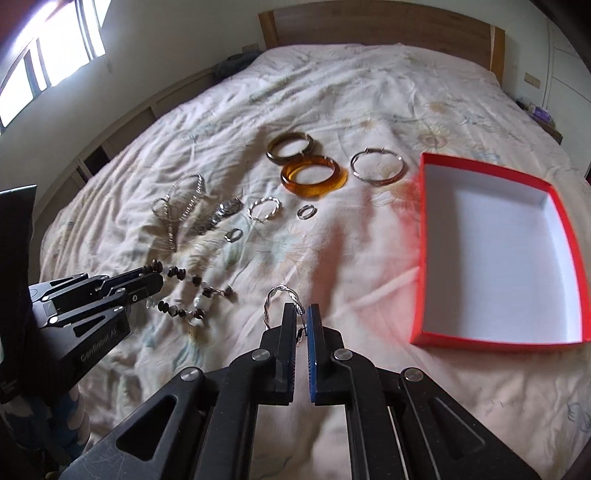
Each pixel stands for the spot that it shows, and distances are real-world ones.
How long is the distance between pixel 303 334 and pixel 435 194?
0.209 meters

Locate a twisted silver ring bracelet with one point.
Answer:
(281, 295)

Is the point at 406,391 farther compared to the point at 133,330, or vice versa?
the point at 133,330

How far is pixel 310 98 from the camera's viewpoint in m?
0.407

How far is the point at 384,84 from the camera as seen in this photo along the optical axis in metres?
0.503

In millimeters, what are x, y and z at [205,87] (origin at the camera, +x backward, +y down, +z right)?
(-1403, -1364, -791)

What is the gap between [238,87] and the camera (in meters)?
0.734

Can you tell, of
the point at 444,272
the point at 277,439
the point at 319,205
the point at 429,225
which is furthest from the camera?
the point at 319,205

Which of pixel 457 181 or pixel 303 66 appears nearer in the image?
pixel 457 181

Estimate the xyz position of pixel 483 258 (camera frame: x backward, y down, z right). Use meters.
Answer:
(-0.174, 0.007, 0.182)

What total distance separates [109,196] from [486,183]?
65.1 cm

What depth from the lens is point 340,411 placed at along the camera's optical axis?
0.442ft

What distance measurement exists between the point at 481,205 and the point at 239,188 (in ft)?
1.026

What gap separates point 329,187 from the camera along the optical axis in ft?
0.859

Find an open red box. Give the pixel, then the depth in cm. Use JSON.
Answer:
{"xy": [491, 251], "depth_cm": 17.4}

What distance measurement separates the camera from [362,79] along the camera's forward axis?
53.7cm

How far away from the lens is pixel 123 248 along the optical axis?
23.6 cm

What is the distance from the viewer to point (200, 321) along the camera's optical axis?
193 mm

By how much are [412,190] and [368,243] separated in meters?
0.093
